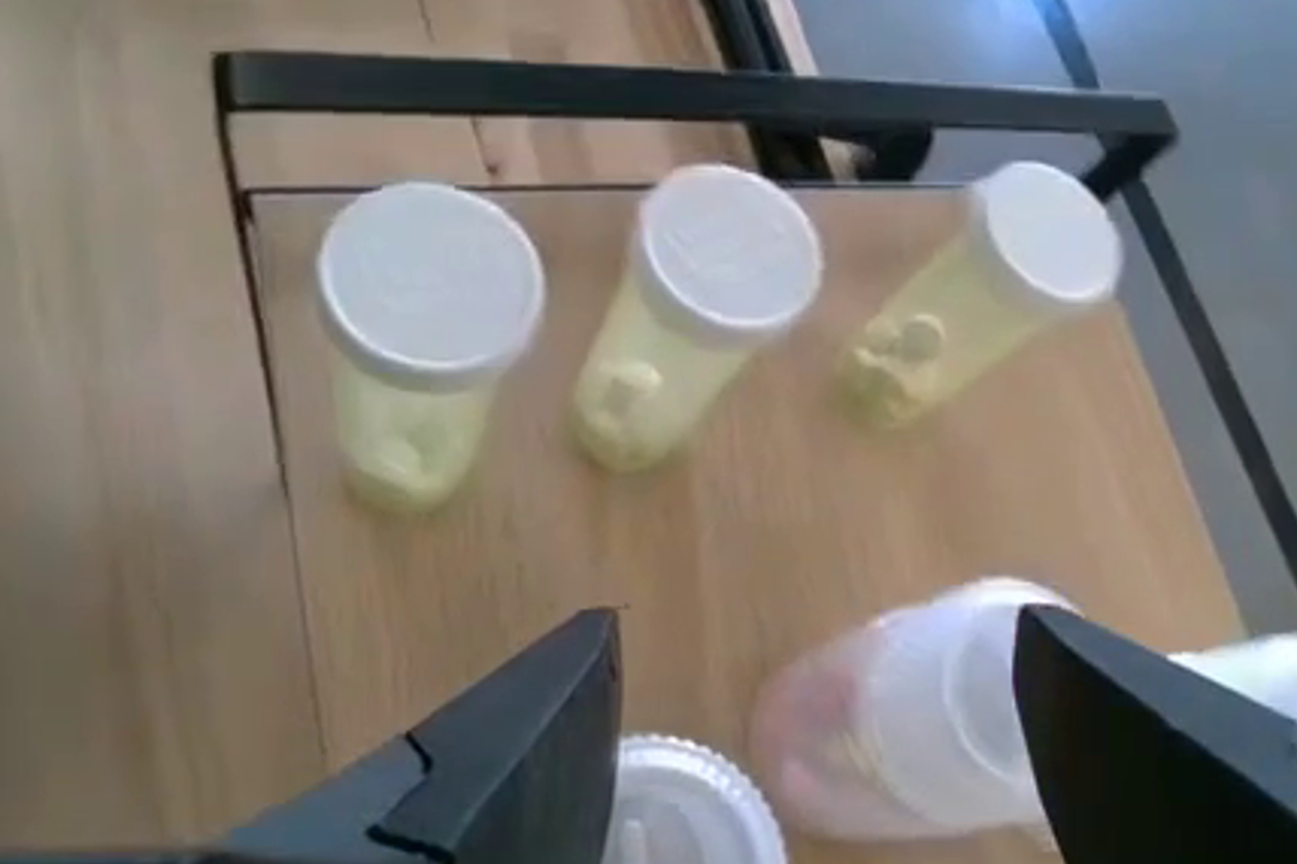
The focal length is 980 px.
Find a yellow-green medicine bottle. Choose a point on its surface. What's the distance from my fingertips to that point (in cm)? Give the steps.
Where the fingertips would meet: pixel (836, 642), depth ≈ 10.9 cm
Yellow-green medicine bottle: pixel (428, 262), depth ≈ 12.2 cm
Ahead = object depth - fingertip depth = 12.2 - 10.9 = 1.3 cm
Right of the fingertips ≈ -4.9 cm
Down from the fingertips ≈ -4.5 cm
Distance = √(ahead² + right² + down²) = √(1.3² + (-4.9)² + (-4.5)²) = 6.8 cm
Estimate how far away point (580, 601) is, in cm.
17.3
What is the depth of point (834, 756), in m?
0.154
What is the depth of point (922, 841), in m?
0.180
